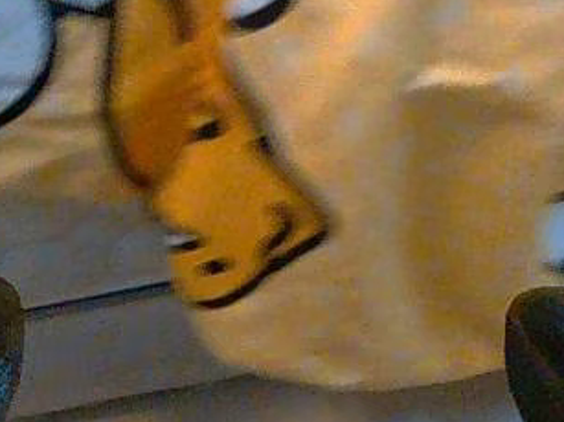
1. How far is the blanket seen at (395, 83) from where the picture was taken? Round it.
24 cm
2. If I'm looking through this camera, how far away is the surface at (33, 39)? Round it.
26 cm
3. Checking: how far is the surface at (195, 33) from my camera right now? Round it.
27 cm
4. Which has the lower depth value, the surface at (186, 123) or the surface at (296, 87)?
The surface at (296, 87)
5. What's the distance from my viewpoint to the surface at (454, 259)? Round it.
32 cm
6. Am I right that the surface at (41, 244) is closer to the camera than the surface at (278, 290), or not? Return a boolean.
False
